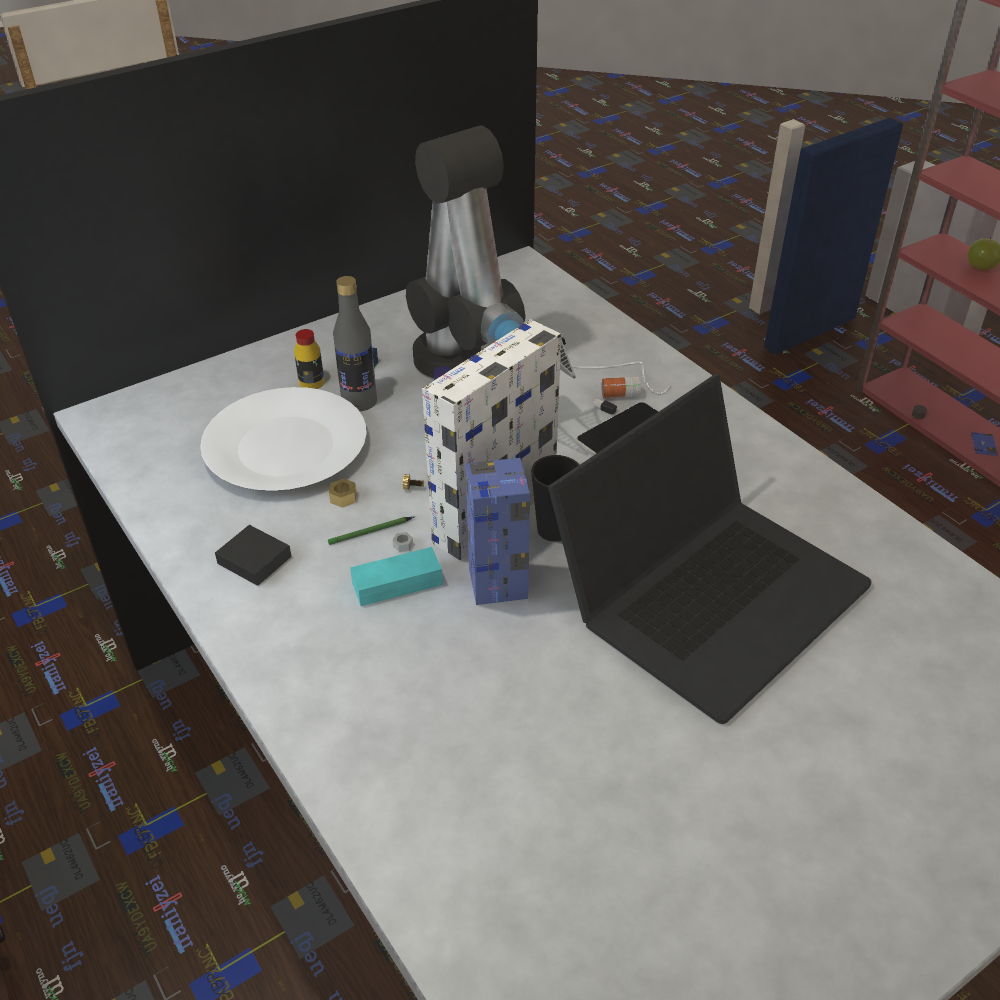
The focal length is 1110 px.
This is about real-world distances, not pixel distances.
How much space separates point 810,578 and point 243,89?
44.59 inches

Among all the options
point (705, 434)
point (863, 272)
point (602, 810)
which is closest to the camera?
point (602, 810)

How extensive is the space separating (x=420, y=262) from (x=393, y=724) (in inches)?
41.05

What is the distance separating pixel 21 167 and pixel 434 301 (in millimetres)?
640

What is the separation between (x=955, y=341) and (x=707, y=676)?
174.0cm

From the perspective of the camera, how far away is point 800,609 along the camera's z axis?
1.499 metres

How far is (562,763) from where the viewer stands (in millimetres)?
1333

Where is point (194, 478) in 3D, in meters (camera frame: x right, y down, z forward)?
(-0.475, -0.033, 1.724)

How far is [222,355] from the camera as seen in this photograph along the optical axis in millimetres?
1971

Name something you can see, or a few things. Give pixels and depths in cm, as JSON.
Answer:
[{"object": "bottle", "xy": [308, 360], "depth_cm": 185.2}, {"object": "box", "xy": [498, 530], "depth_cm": 143.5}]

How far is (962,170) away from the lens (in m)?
2.582

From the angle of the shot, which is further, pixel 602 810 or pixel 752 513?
pixel 752 513

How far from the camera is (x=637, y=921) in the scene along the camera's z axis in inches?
46.63

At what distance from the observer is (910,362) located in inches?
121.86

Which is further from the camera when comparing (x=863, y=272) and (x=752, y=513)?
(x=863, y=272)

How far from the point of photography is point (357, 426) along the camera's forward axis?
70.36 inches

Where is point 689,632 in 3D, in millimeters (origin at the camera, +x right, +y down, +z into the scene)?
(251, 175, 1469)

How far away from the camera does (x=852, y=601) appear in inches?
59.60
